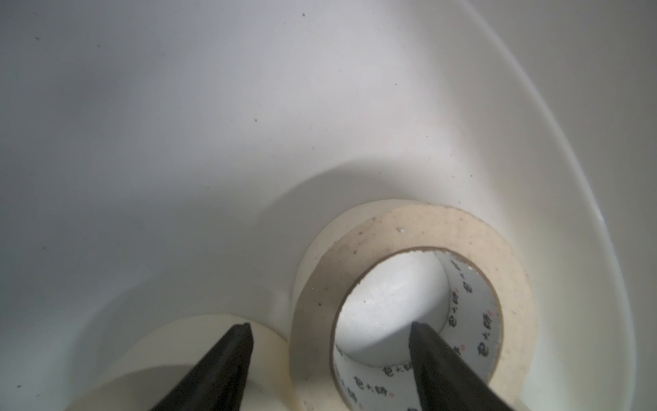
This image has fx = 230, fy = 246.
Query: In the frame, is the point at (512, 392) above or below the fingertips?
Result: Below
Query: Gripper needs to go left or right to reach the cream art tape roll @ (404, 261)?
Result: Right
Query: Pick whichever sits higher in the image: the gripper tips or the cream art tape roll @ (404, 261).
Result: The cream art tape roll @ (404, 261)
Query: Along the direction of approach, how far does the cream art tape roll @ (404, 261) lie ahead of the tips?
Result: 4.5cm
